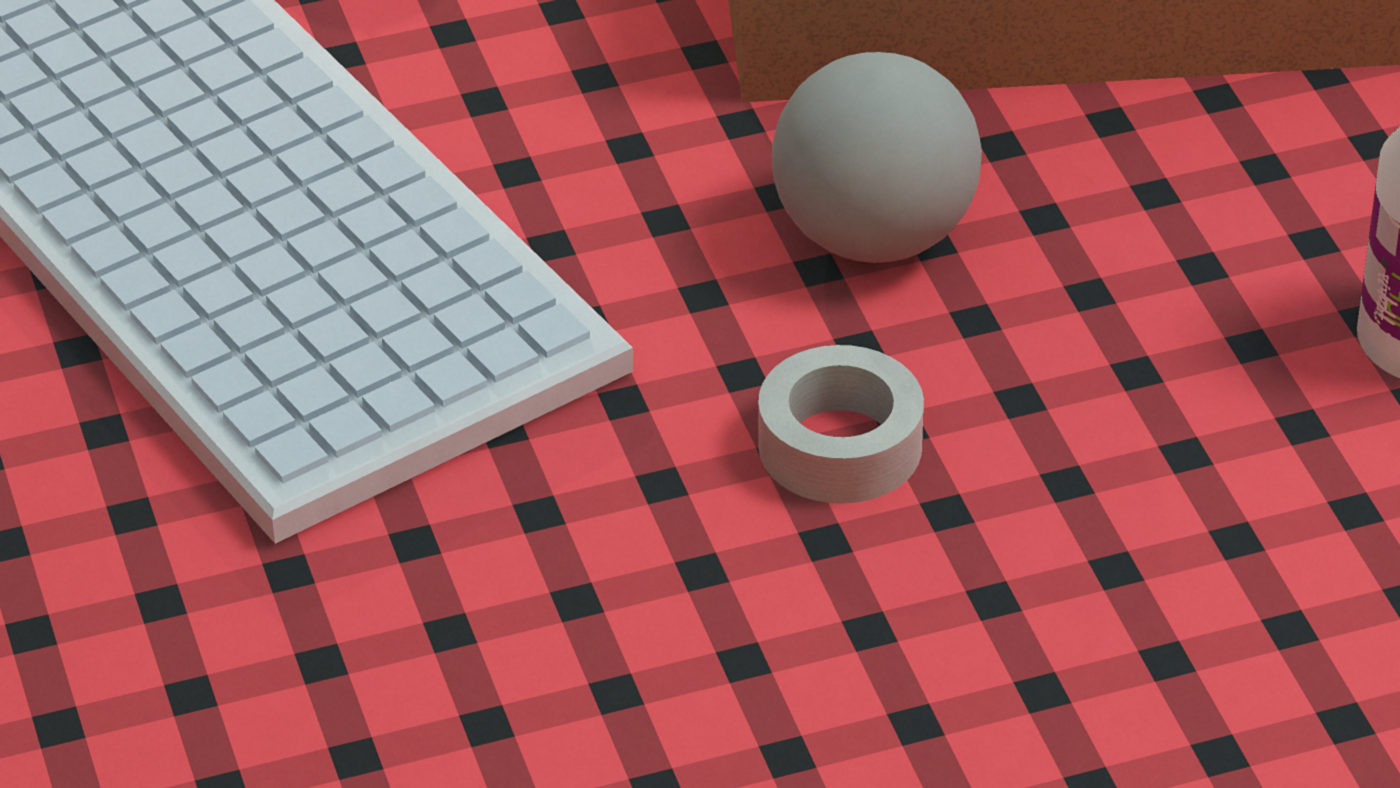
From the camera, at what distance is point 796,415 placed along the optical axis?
1301 mm

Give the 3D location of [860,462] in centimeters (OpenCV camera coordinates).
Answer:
(4.8, 2.1, 126.8)

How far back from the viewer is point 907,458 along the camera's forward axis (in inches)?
50.39

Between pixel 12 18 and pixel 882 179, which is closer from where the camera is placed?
pixel 882 179

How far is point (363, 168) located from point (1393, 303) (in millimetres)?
332

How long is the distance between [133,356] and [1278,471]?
13.93 inches

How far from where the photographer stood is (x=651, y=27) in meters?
1.450

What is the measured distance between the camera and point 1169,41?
141.6cm

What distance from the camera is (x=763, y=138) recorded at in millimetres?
1406

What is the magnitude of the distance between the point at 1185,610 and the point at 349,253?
0.292m

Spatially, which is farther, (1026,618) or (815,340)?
(815,340)

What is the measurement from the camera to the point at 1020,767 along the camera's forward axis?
120.1cm

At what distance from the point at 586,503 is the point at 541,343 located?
5.8 cm

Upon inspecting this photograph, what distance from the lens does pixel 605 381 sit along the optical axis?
1.315m

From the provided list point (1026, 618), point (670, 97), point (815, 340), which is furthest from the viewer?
point (670, 97)

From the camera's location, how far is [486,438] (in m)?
1.297

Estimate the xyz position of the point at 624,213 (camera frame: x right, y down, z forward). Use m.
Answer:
(-0.025, -0.059, 1.378)
